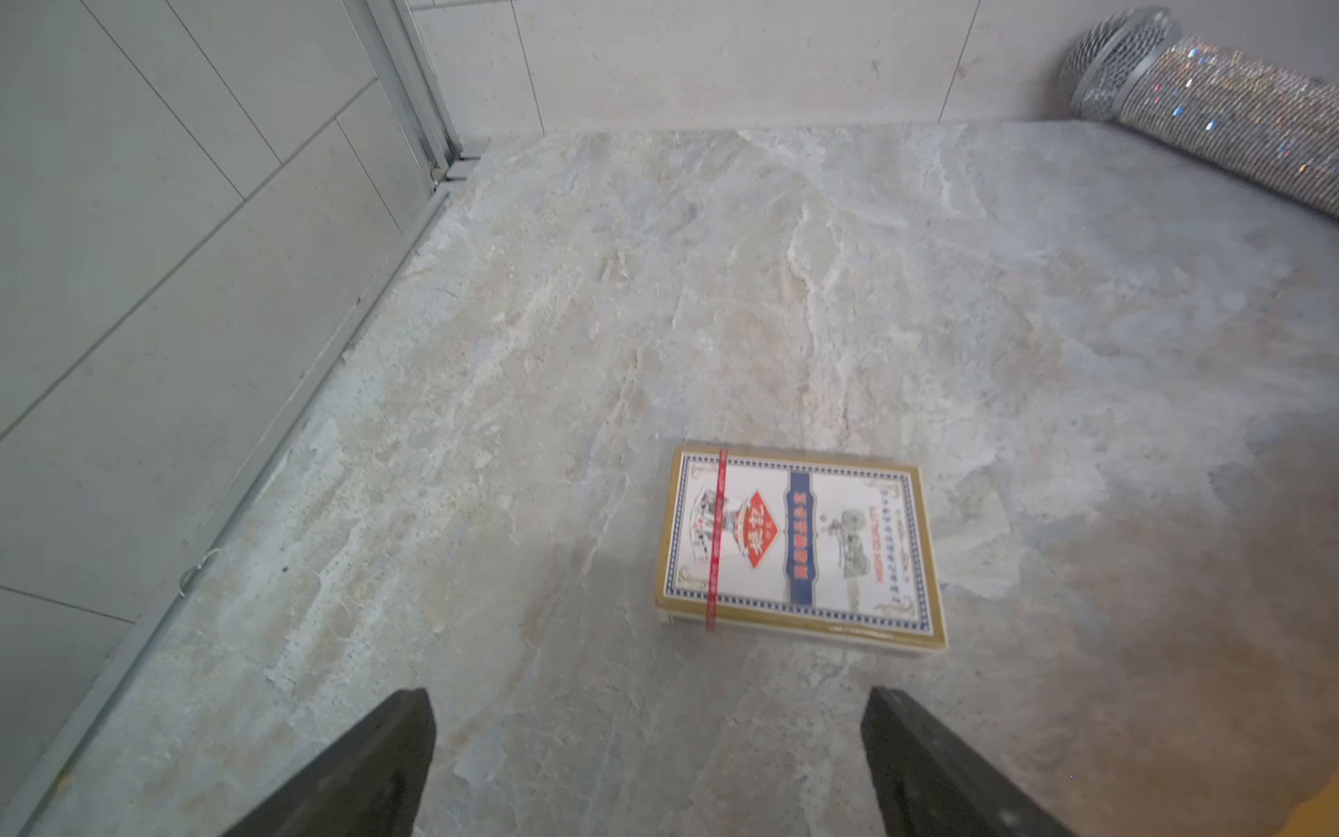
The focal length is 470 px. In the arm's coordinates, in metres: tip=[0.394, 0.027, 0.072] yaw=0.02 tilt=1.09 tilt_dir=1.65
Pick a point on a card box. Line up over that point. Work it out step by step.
Card box: at (796, 539)
Where the gripper would land: (673, 735)
Error right in the picture: about 0.043 m
Error up in the picture: about 0.049 m
Picture right, in the arm's axes = (cos(yaw), sin(yaw)) = (cos(0.02), sin(0.02)) = (1.000, 0.020)
Picture up, in the arm's axes = (-sin(yaw), cos(yaw)) = (-0.020, 1.000)
Move = error right * picture right + error up * picture up = 0.043 * (1.000, 0.020) + 0.049 * (-0.020, 1.000) = (0.042, 0.050) m
New position = tip + move = (0.394, 0.027) + (0.042, 0.050) = (0.436, 0.077) m
Length of the move = sqrt(0.042^2 + 0.050^2) = 0.065 m
Lined up before the move (within 0.02 m)? 0.065 >= 0.02, so no
